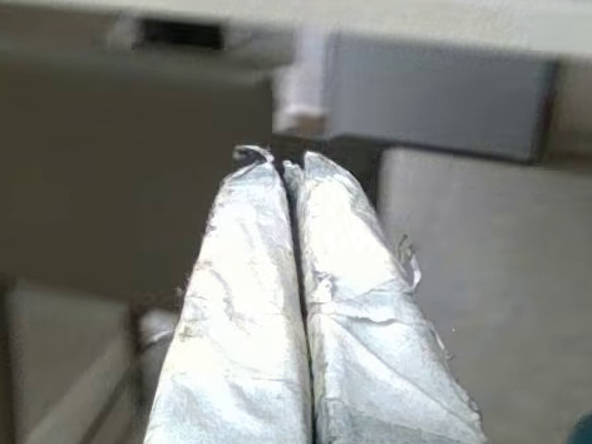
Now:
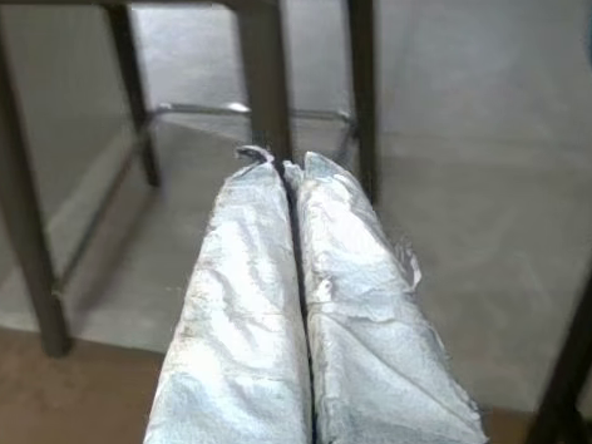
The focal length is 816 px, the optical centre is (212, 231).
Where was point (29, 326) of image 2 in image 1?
out of view
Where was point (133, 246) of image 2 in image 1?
out of view
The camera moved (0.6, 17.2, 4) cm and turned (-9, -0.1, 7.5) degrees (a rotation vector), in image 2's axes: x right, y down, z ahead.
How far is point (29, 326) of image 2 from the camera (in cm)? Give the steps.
Same point in image 1: out of view, so can't triangulate
Depth: about 118.1 cm
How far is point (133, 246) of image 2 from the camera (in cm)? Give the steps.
Same point in image 1: out of view, so can't triangulate
Depth: about 129.0 cm
